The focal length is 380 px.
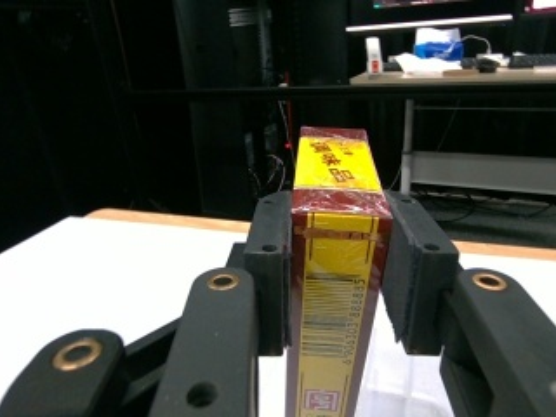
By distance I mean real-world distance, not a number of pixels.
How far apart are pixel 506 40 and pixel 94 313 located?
157.8 cm

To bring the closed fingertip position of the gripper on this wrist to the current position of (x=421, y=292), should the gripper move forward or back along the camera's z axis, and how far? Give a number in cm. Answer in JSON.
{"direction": "back", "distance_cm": 3.7}

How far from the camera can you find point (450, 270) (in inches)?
2.86

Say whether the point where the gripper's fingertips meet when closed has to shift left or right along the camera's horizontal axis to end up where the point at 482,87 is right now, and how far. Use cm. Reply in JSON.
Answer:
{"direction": "right", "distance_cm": 51.5}

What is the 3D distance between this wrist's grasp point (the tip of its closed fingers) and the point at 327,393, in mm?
54

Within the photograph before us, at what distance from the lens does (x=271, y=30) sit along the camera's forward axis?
6.325 ft

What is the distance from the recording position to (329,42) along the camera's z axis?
1.526 metres

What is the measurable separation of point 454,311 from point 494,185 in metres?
1.734

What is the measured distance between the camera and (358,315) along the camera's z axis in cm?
9.8

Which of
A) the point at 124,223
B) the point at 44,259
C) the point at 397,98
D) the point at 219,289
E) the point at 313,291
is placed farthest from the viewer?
the point at 397,98

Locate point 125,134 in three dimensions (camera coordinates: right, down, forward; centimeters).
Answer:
(-58.2, -28.5, 149.1)

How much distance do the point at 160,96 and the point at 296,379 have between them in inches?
55.85

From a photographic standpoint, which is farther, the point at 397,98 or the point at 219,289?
the point at 397,98

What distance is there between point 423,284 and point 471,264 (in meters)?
0.377

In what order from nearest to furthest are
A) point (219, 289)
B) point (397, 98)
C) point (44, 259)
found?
point (219, 289)
point (44, 259)
point (397, 98)

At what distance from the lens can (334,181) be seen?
0.099m

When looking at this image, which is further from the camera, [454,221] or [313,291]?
[454,221]

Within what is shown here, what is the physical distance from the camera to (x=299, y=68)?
5.603ft

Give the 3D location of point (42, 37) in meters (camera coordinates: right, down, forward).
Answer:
(-0.758, -0.554, 1.262)

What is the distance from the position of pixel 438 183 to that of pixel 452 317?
173.0 cm

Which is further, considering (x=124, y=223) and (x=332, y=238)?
(x=124, y=223)

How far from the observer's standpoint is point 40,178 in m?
1.310

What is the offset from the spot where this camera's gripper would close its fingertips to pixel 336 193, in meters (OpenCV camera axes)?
(-0.001, -0.010, -0.018)

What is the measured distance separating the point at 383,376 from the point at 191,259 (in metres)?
0.281

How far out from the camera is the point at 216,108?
5.062 ft

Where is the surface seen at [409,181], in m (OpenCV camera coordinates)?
(0.581, -0.119, 1.636)

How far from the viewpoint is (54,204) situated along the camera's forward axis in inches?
53.61
